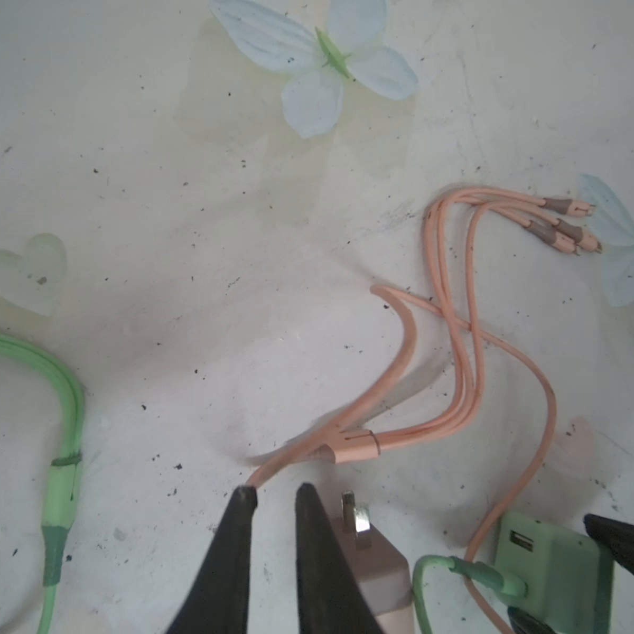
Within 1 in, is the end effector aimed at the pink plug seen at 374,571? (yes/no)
no

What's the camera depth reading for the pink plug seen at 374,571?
The estimated depth of the pink plug seen at 374,571 from the camera is 5.2 in.

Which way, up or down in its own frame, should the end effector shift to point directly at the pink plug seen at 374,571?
In the end effector's frame, the vertical direction toward the pink plug seen at 374,571 is down.

